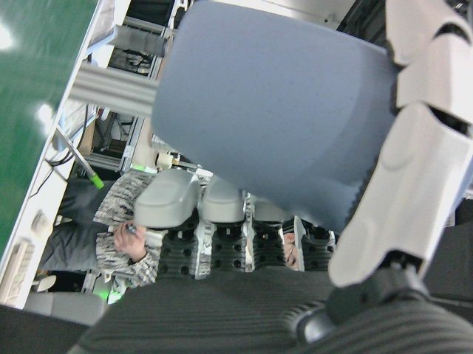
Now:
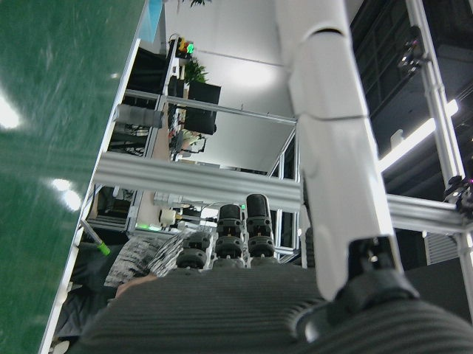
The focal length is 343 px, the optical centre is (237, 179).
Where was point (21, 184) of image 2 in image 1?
out of view
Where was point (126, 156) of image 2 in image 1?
[117, 71]
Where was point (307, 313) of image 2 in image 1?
on the gripper
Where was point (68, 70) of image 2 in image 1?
out of view
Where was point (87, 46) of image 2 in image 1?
out of view
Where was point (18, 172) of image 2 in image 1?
out of view
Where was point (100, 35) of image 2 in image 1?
out of view
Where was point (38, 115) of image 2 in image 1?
out of view
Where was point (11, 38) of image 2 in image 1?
out of view
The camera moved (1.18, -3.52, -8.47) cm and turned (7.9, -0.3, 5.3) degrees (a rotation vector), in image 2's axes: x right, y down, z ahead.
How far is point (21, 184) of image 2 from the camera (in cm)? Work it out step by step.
In image 1: out of view, so can't triangulate
Depth ≈ 25.6 cm
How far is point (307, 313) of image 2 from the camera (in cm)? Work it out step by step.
In image 1: it moves with the camera, so can't triangulate
Depth ≈ 12.5 cm
